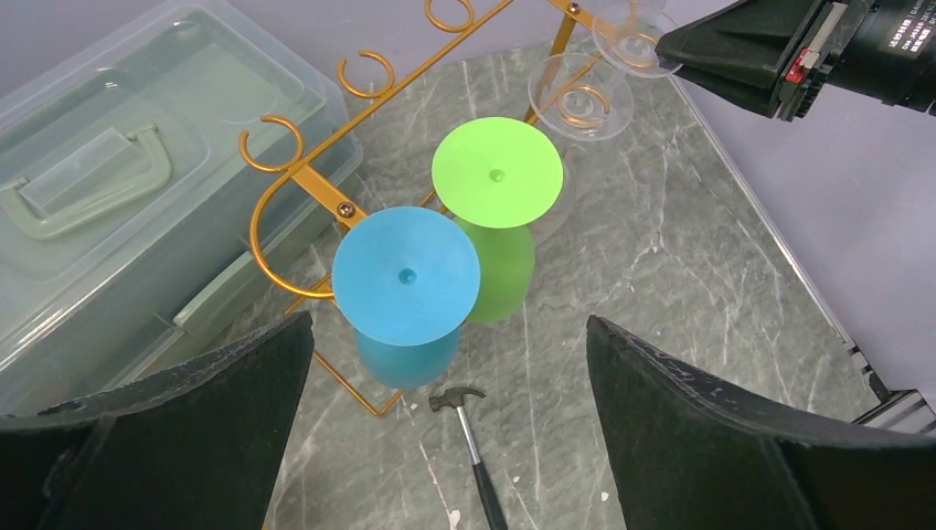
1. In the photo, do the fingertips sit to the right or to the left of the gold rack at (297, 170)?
Right.
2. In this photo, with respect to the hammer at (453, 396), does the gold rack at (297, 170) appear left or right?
Left.
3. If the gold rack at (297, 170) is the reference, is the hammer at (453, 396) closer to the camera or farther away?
Farther.
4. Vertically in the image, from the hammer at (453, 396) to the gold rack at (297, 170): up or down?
Up.
